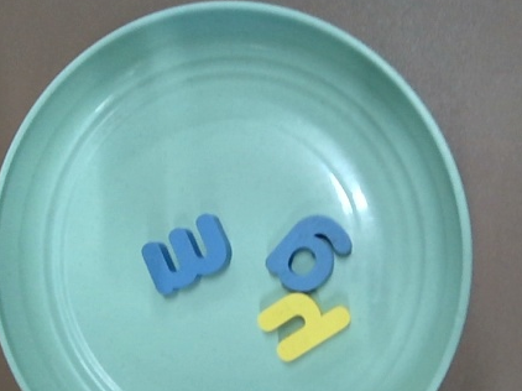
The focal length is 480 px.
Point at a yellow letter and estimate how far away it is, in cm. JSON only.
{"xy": [319, 327], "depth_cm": 19.3}
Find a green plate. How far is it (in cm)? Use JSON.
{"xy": [249, 114], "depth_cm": 20.6}
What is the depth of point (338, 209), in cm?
19.8
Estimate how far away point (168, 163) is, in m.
0.213
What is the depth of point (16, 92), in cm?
23.8
